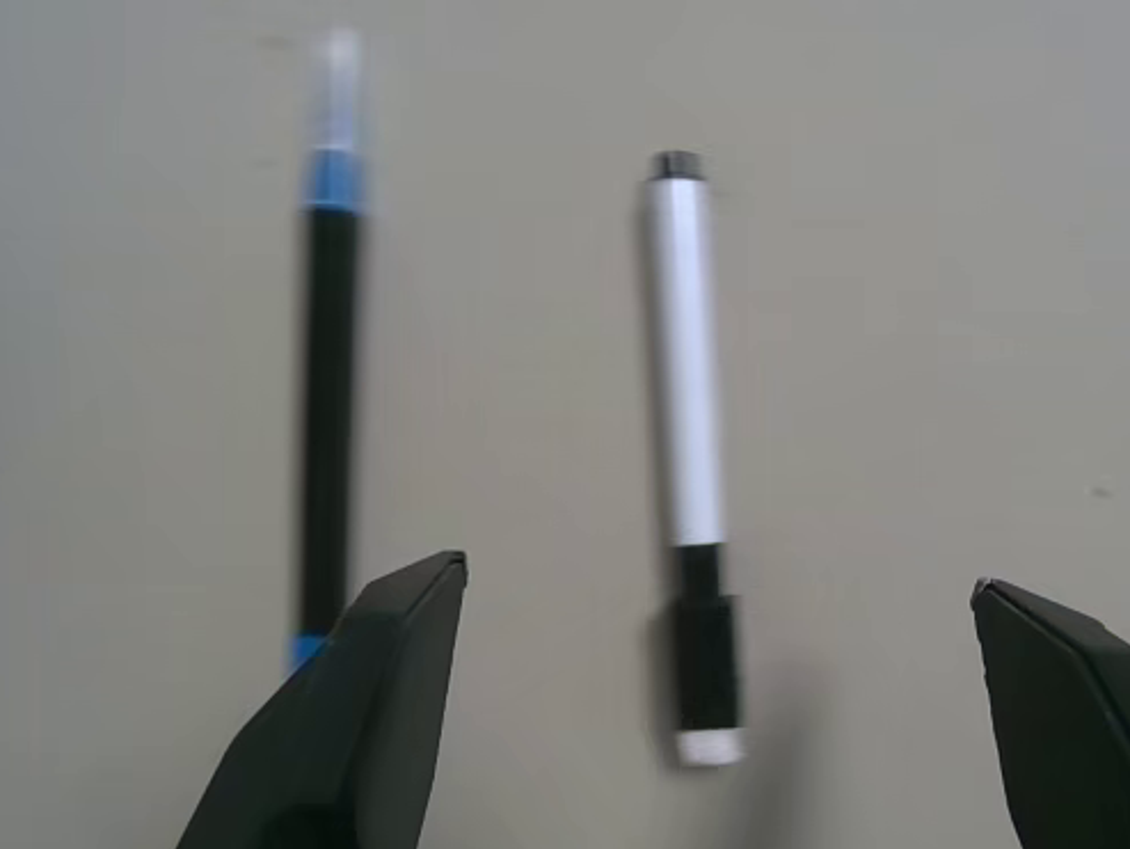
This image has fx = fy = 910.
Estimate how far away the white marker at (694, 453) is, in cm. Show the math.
Actual span ≈ 13.0 cm
Edges: (679, 151), (711, 766)
Span in pixels = √((711 − 679)² + (766 − 151)²) = 616 px
Depth = focal length × actual span ÷ span in pixels = 910 × 13.0 ÷ 616 = 19.2 cm
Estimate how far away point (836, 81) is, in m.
0.18
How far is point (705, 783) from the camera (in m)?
0.20
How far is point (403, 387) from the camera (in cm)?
20.1
